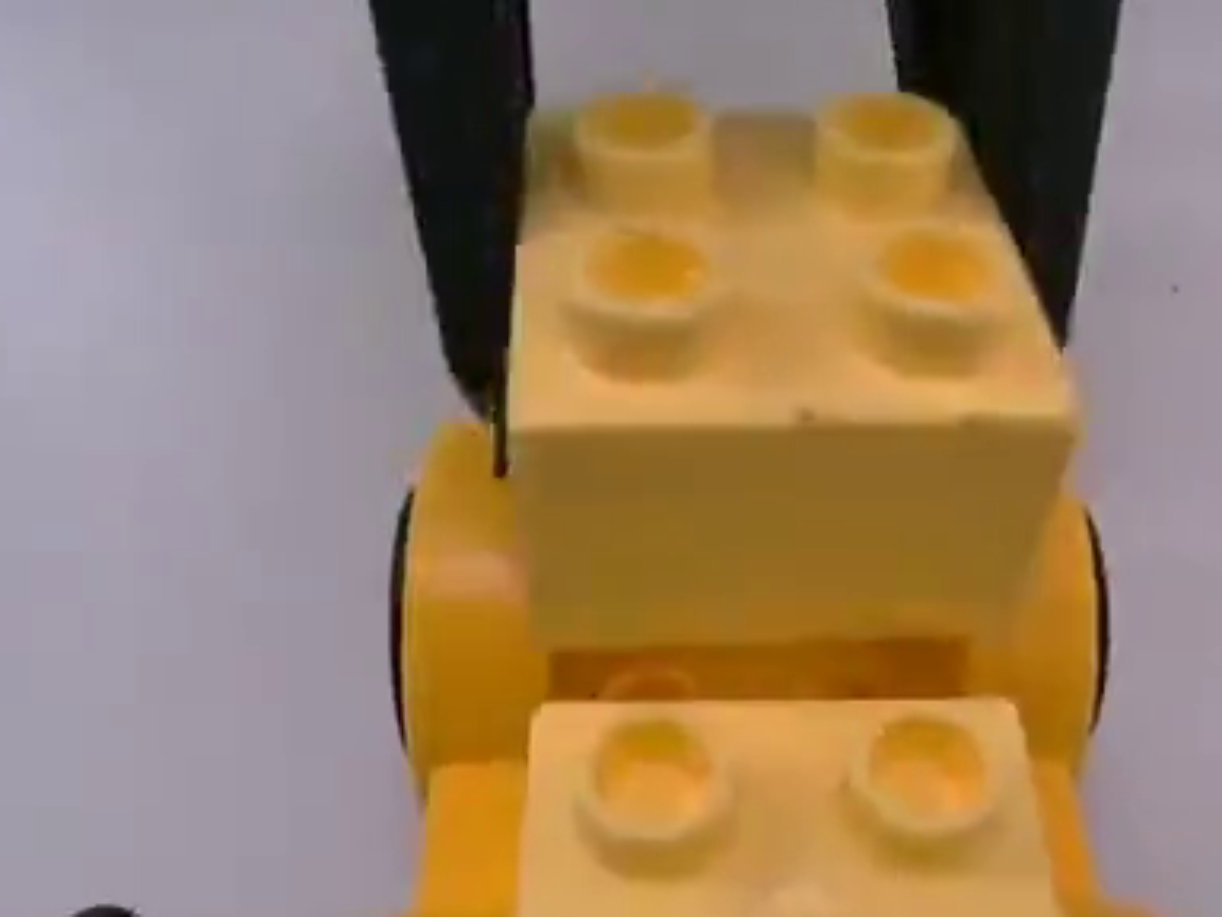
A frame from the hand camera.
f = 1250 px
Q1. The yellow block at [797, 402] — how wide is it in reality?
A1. Somewhere near 1.3 in.

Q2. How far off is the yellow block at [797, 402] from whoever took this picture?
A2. 2.8 in or so.

